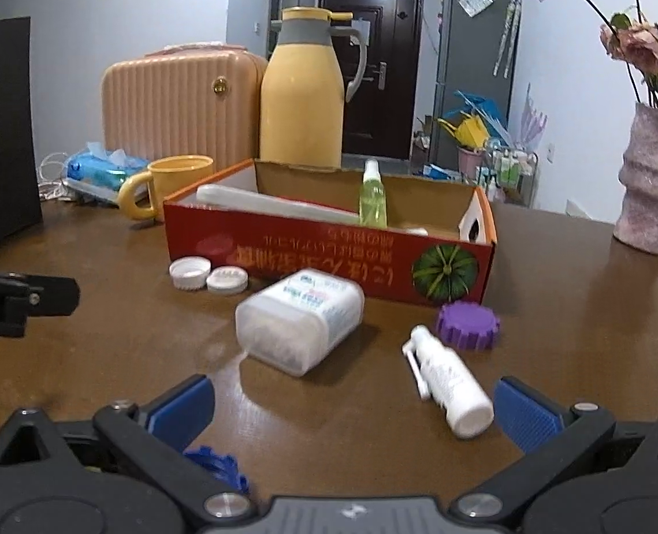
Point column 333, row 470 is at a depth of 9 inches.
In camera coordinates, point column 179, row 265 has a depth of 16 inches.
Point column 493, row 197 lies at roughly 82 inches from the camera.
